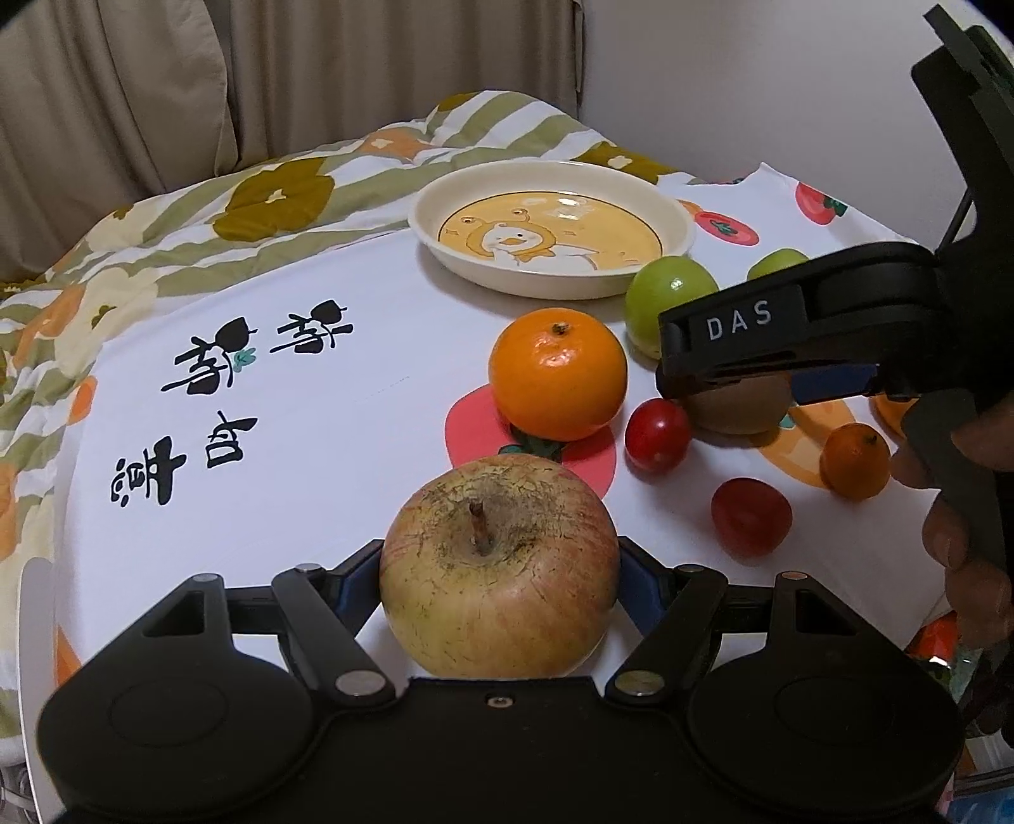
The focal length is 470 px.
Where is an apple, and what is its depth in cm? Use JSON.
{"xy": [501, 559], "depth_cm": 11.2}
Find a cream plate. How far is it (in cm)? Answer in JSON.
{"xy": [554, 230], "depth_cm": 32.6}
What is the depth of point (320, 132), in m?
1.032
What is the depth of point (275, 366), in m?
0.248
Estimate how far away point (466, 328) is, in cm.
26.4
